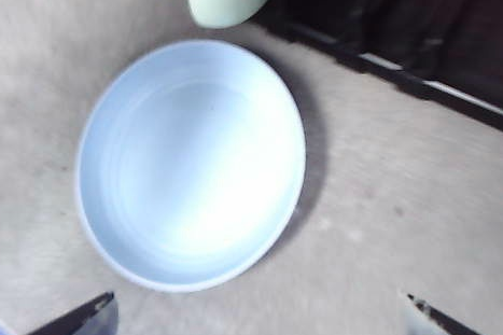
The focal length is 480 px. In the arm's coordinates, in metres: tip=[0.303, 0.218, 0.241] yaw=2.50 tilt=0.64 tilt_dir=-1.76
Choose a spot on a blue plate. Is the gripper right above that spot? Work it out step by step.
Blue plate: at (192, 165)
Where the gripper would land: (362, 309)
Error right in the image ≈ -0.137 m
Error up in the image ≈ 0.117 m
Image right, in the arm's axes = (cos(yaw), sin(yaw)) = (cos(2.50), sin(2.50)) = (-0.801, 0.598)
Image up, in the arm's axes = (-sin(yaw), cos(yaw)) = (-0.598, -0.801)
Move = error right × image right + error up × image up = -0.137 × (-0.801, 0.598) + 0.117 × (-0.598, -0.801) = (0.040, -0.176) m
New position = tip + move = (0.303, 0.218) + (0.040, -0.176) = (0.343, 0.042) m
Length of the move = √(0.040² + (-0.176)²) = 0.180 m
Lined up (within 0.02 m)? 0.180 ≥ 0.02, so no
